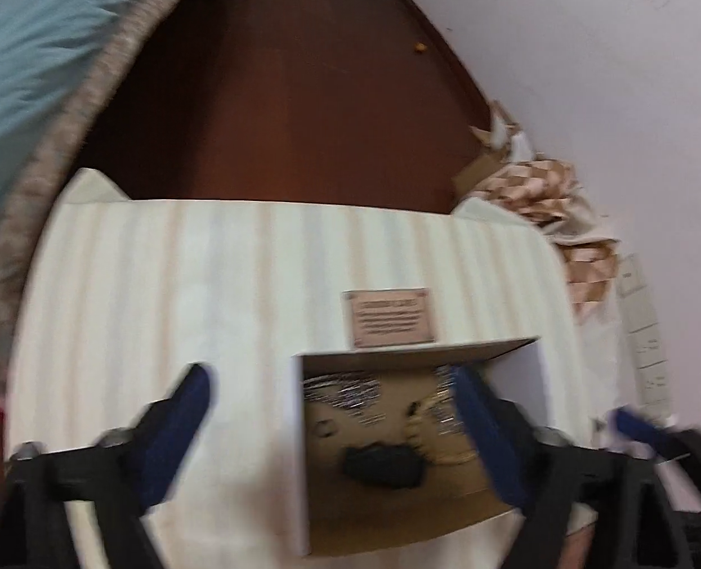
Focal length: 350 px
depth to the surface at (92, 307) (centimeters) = 23.3
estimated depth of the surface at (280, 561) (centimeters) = 19.1
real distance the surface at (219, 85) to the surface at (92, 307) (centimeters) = 105.5
